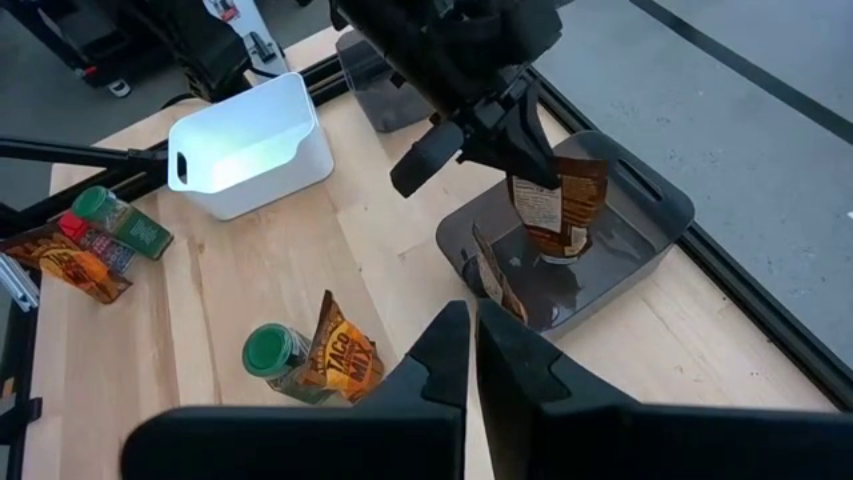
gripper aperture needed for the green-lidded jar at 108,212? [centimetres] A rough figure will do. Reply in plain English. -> The green-lidded jar at 108,212 is roughly 4 cm across.
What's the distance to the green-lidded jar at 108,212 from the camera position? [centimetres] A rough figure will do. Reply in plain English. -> The camera is separated from the green-lidded jar at 108,212 by 51 cm.
